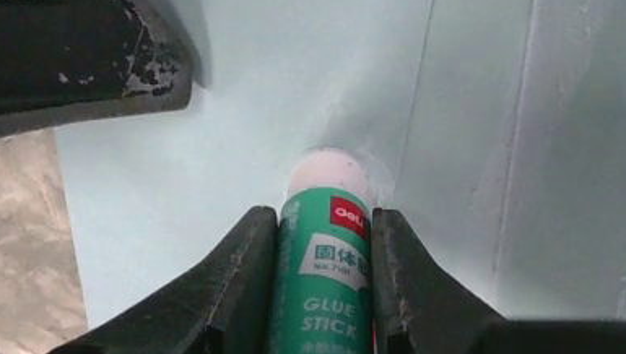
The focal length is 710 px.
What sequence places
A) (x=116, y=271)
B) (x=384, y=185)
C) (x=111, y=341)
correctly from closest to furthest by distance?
(x=111, y=341), (x=384, y=185), (x=116, y=271)

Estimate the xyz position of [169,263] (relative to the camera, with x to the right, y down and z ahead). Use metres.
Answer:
(-0.037, 0.023, 0.190)

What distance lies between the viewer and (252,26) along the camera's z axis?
5.96 inches

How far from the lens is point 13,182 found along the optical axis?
0.190m

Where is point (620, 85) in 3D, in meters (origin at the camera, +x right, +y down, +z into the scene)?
(0.064, -0.019, 0.141)

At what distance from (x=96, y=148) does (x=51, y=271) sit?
1.84 inches

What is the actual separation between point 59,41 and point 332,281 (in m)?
0.065

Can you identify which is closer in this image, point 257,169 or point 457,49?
point 457,49

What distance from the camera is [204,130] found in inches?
6.59

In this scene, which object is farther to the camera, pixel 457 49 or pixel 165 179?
pixel 165 179

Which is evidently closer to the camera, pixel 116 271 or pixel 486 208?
pixel 486 208

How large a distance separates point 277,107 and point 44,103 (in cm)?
5.1

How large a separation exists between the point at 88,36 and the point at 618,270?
0.125 meters

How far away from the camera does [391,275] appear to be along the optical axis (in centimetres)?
10.2

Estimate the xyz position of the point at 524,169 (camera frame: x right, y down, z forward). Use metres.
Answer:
(0.047, -0.002, 0.155)

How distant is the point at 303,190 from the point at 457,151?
0.036 metres

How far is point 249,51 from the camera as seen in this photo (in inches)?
6.08

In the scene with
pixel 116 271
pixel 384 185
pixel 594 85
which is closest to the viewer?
pixel 594 85

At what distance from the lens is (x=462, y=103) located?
150 millimetres

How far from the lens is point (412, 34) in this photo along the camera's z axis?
0.475 ft

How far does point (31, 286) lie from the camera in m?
0.208

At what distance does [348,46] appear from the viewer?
0.149 m

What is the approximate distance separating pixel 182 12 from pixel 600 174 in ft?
0.323
